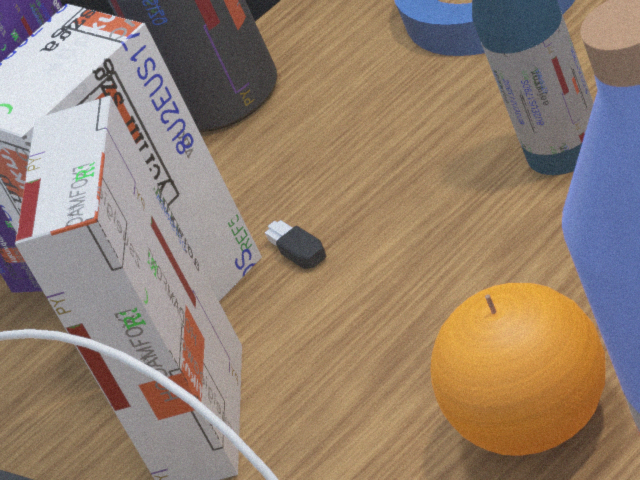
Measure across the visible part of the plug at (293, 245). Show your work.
True span ≈ 1.8 cm
Edges: (286, 257), (304, 230)
Span in pixels = √((304 − 286)² + (257 − 230)²) = 32 px
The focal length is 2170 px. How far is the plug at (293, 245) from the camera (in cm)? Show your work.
Distance from the camera = focal length × true span ÷ span in pixels = 2170 × 1.8 ÷ 32 = 122.1 cm
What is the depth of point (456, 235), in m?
1.17
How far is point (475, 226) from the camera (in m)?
1.17
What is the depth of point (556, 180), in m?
1.18
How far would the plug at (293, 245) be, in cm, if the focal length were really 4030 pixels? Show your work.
Distance from the camera = focal length × true span ÷ span in pixels = 4030 × 1.8 ÷ 32 = 226.7 cm
